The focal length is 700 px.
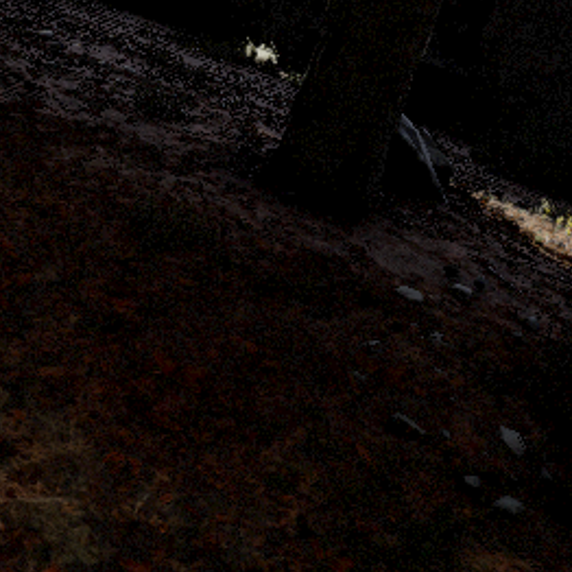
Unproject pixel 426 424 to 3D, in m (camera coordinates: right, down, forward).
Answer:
(0.45, 0.47, 2.41)

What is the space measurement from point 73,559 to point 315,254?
193 cm

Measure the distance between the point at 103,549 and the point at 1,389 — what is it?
588 mm

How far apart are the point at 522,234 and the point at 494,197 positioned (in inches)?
55.9

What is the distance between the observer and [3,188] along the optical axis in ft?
9.02

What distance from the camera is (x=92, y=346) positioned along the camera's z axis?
2126mm

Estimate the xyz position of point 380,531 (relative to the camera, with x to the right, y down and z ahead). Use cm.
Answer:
(26, 68, 192)

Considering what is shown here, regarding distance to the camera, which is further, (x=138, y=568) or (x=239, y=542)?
(x=239, y=542)

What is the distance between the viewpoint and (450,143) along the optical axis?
1149 cm

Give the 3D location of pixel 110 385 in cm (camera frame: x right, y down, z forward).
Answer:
(-51, 28, 196)

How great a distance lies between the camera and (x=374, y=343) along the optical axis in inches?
106

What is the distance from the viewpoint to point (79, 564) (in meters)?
1.49

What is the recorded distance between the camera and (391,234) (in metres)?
3.96

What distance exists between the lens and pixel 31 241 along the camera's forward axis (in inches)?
96.4

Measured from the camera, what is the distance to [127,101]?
4758mm

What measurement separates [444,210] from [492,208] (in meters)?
0.75

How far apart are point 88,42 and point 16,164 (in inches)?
181

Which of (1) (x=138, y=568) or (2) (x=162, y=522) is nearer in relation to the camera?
(1) (x=138, y=568)

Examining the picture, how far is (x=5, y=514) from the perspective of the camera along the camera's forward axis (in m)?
1.53

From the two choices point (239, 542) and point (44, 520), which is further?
point (239, 542)

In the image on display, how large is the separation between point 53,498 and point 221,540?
17.4 inches
